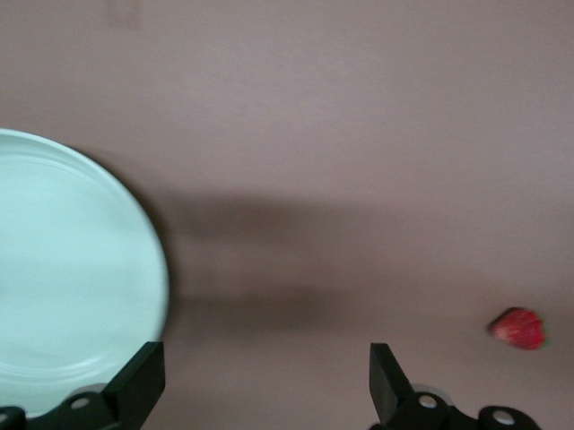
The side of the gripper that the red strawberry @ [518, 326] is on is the right.
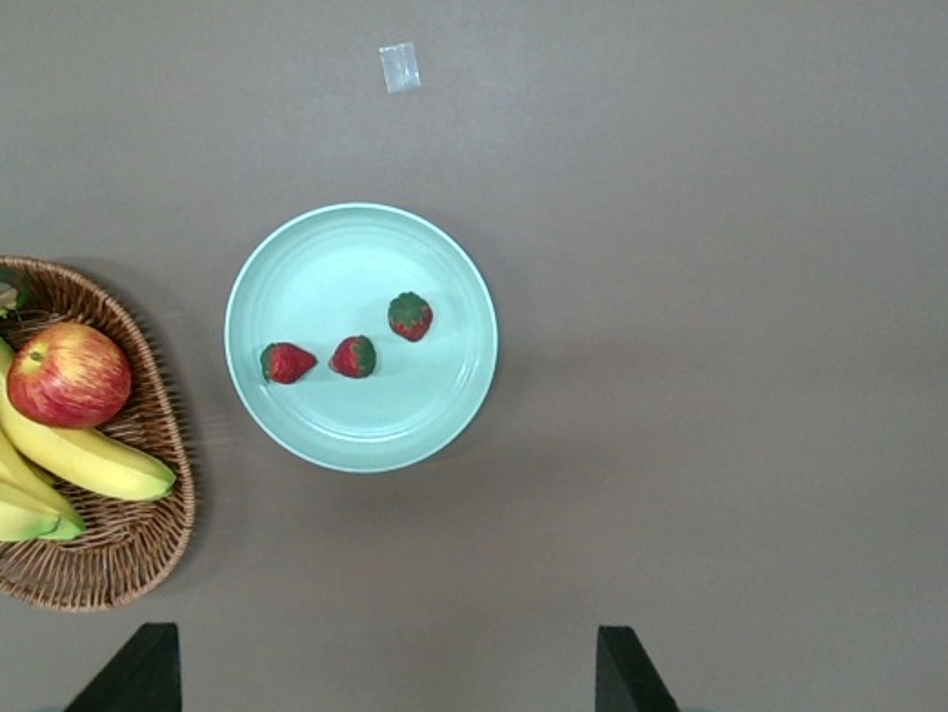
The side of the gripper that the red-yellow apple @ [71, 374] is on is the left.
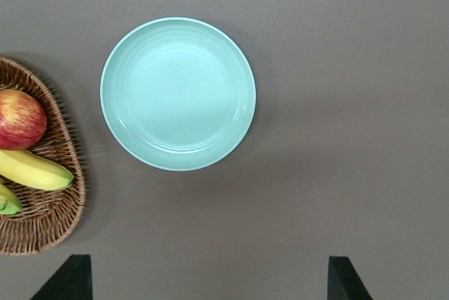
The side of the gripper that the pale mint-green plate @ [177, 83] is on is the left.
